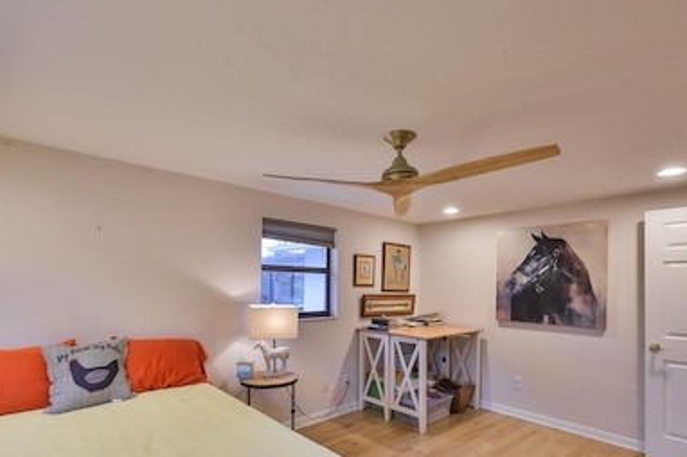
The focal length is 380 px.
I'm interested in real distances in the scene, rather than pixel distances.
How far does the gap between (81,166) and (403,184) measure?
2.12 meters

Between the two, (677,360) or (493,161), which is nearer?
(493,161)

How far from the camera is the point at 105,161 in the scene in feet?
8.69

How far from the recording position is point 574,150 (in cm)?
235

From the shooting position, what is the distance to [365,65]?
152cm

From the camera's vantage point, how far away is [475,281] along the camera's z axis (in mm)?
4310

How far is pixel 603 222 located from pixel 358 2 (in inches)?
129

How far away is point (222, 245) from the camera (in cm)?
313

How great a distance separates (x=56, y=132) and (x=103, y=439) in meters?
1.71

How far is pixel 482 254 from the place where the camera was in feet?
14.1

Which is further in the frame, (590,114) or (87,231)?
(87,231)

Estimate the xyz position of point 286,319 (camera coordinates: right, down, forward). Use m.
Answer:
(-0.47, 0.78, 3.00)

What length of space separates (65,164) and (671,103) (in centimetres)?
332

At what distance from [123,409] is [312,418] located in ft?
6.55

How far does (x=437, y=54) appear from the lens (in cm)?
145

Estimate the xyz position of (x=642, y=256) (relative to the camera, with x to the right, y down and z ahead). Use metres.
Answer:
(2.55, 0.29, 3.28)

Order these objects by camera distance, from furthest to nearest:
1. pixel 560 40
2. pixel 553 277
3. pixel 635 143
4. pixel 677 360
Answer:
1. pixel 553 277
2. pixel 677 360
3. pixel 635 143
4. pixel 560 40

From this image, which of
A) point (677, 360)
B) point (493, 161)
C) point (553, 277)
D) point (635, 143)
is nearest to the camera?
point (493, 161)

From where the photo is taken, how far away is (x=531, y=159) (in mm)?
1652

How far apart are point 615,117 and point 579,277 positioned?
2113mm

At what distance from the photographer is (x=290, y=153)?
8.02 ft

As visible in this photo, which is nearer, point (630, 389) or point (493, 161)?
point (493, 161)

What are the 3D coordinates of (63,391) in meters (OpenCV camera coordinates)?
(-1.54, 0.91, 1.91)
